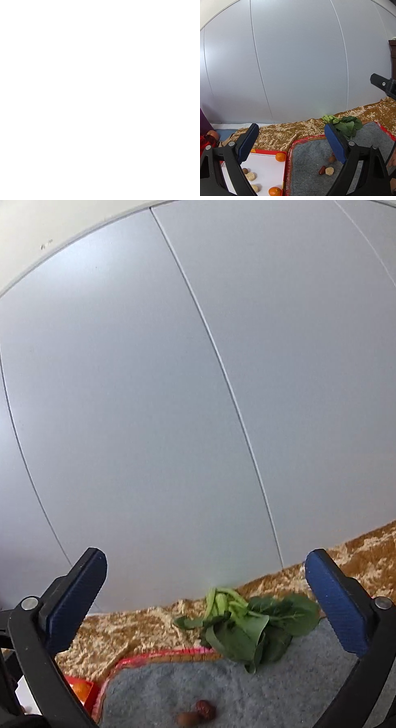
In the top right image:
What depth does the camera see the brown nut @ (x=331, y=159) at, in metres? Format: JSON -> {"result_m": 0.231}
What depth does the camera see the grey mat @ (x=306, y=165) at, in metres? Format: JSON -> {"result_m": 0.239}
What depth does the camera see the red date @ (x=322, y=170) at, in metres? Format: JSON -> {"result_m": 0.205}
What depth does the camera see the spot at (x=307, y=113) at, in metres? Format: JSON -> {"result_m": 0.454}
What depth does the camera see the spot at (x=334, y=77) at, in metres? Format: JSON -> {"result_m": 0.387}
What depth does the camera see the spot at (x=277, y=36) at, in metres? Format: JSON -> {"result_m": 0.318}
